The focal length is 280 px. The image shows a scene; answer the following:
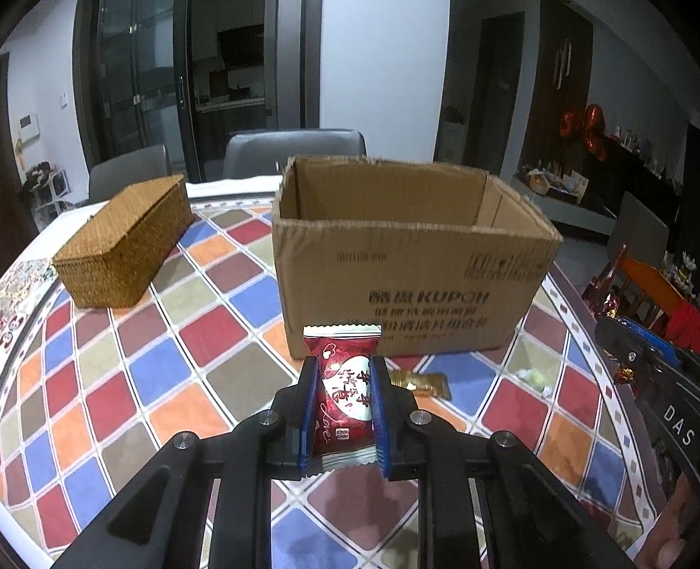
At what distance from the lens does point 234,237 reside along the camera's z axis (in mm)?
425

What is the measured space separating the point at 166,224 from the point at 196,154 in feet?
4.224

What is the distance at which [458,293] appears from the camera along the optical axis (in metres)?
0.210

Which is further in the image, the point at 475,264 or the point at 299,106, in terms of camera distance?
the point at 299,106

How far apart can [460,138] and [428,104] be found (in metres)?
2.278

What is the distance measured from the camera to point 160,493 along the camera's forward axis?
0.140 ft

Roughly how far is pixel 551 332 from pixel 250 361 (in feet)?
1.211

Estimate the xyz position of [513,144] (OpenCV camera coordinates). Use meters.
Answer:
(1.500, -1.293, 2.036)

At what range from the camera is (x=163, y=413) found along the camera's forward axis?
202 mm

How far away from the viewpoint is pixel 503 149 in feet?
7.296

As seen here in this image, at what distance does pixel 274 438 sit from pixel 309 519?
0.154m

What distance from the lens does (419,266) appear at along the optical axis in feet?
0.618

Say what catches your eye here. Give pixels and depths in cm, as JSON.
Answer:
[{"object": "woven wicker box", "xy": [123, 242], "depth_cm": 26.7}, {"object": "open cardboard box", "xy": [405, 266], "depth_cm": 18.8}, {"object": "checkered tablecloth", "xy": [164, 347], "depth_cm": 25.8}, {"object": "pale green candy", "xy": [535, 379], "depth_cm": 23.9}, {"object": "gold packet", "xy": [422, 382], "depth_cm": 23.9}, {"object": "red snack packet", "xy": [344, 393], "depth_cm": 10.0}]

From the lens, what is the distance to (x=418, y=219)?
1.058 ft

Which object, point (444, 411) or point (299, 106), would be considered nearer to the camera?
point (444, 411)

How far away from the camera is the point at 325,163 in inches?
10.74

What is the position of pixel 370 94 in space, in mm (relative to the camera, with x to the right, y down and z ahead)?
(102, -892, 1099)
